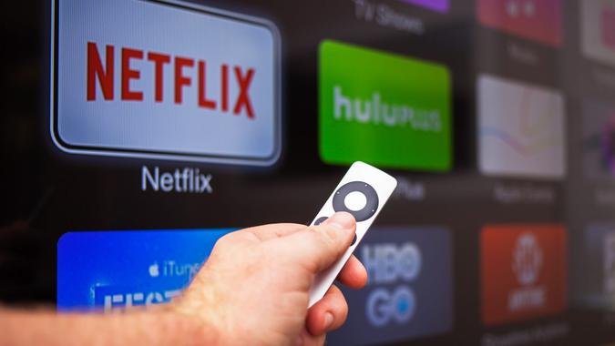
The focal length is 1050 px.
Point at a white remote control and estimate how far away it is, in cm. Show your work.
Pixel: (359, 204)
Endpoints: (310, 306), (374, 167)
Size in pixels = √((374 − 310)² + (306 − 167)²) = 153 px
True size ≈ 10.3 cm
Distance = focal length × true size ÷ size in pixels = 1050 × 10.3 ÷ 153 = 70.7 cm
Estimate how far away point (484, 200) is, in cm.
97.6
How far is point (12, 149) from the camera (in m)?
0.658
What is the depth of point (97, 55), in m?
0.700
